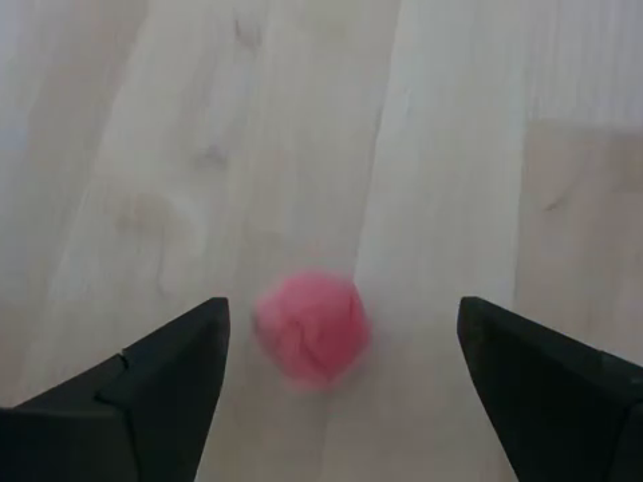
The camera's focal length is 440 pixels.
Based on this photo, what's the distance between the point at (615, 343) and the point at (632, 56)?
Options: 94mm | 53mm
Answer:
94mm
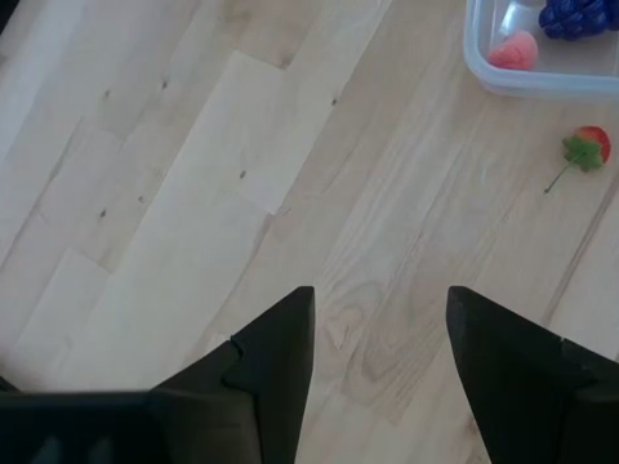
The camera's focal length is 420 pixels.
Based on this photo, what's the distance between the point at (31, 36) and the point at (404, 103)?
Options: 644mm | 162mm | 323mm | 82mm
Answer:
323mm
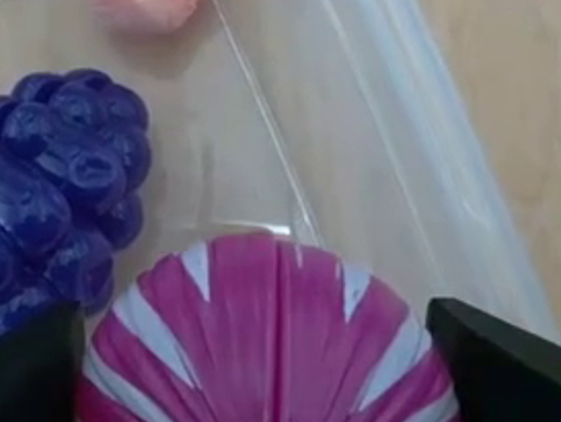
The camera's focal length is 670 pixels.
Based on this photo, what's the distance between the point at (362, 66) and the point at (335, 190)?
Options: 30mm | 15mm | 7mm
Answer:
30mm
